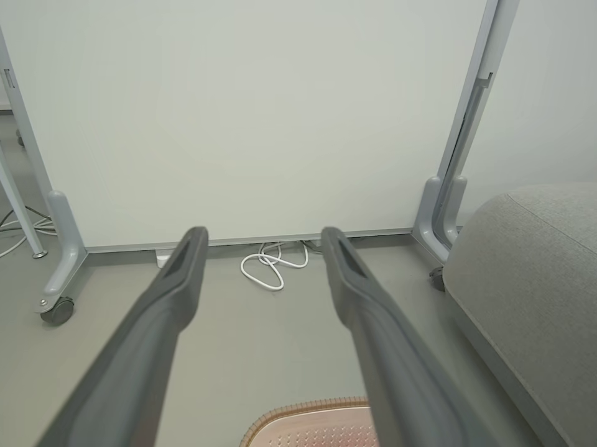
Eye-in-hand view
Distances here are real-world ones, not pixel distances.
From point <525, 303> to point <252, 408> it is 46 cm.
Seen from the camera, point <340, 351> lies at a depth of 64 cm.
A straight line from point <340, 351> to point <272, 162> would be 44 cm long.
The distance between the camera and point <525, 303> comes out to 46 cm.
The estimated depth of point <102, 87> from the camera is 56 cm.
